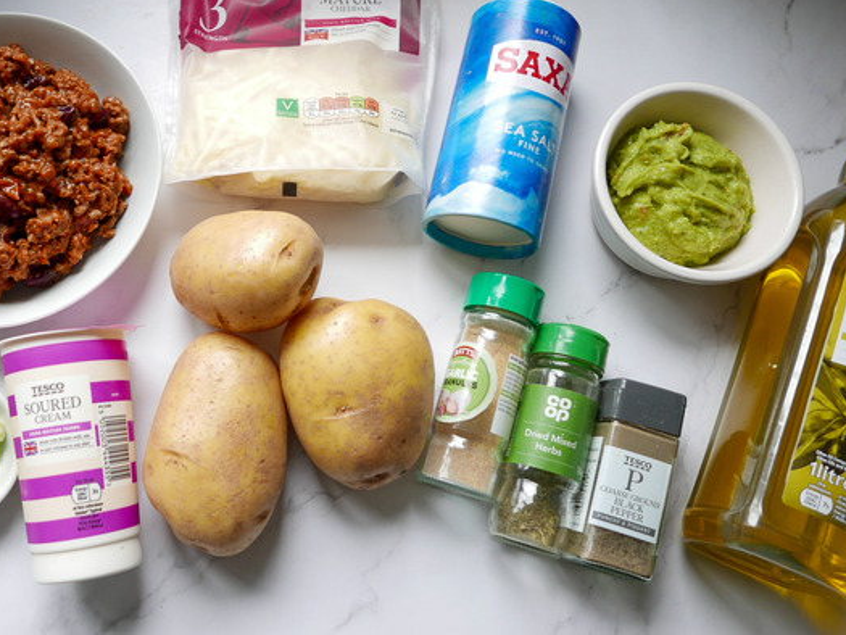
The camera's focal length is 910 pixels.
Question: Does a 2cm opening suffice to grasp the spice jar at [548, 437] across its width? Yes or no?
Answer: no

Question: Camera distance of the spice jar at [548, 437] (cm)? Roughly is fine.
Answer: 51

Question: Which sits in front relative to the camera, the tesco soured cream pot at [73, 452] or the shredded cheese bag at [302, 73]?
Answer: tesco soured cream pot

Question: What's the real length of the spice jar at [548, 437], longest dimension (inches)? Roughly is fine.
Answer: 5

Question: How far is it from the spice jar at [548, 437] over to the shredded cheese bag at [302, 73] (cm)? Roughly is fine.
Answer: 27

